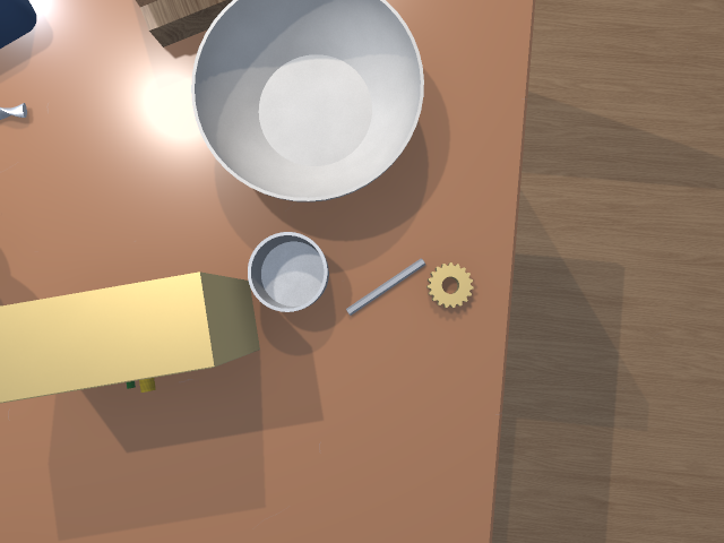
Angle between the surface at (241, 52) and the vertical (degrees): 40
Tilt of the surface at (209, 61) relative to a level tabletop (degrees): 72
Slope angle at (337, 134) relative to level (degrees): 0
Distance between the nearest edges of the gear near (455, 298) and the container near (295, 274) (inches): 2.2
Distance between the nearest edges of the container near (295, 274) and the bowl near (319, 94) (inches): 0.7
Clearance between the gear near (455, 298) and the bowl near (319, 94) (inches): 2.4
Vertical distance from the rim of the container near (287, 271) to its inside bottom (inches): 0.8
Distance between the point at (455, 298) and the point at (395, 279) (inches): 1.4
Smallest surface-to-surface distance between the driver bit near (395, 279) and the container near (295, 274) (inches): 0.6
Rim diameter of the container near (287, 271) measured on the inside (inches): 1.6
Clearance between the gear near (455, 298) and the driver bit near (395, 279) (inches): 0.2
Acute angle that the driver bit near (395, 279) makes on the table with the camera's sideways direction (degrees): 34
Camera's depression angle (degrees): 86
